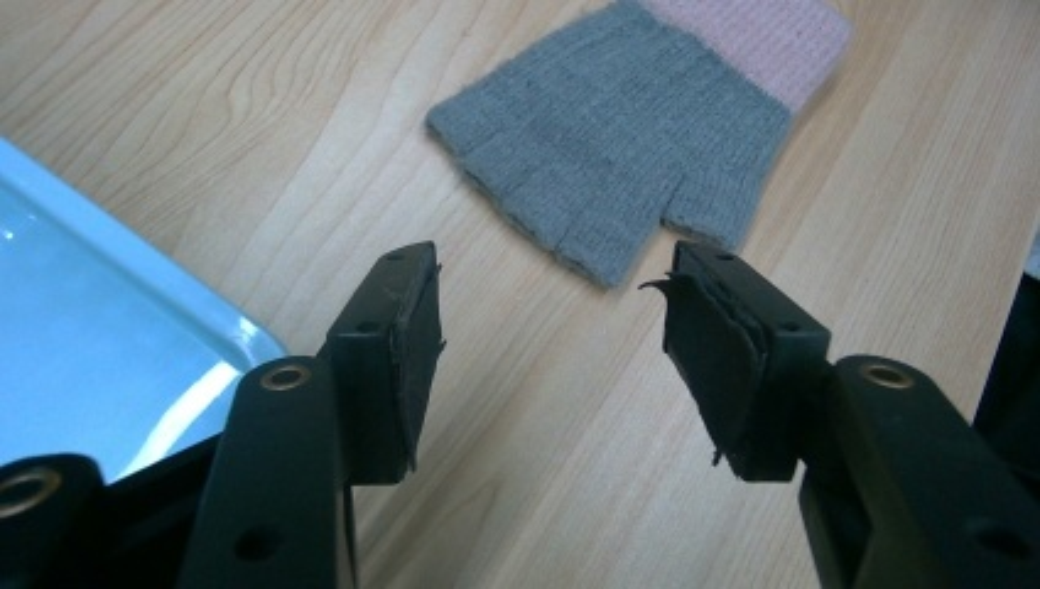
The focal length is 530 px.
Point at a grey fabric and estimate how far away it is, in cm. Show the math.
Location: (611, 136)
Opposite edges: (512, 59), (742, 239)
Apparent size = √((742 - 512)² + (239 - 59)²) = 292 px
Actual size ≈ 11.2 cm
Distance = focal length · actual size / apparent size = 530 · 11.2 / 292 = 20.3 cm
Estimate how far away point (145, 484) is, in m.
0.065
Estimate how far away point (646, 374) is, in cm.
17.5
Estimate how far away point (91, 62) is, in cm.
19.3
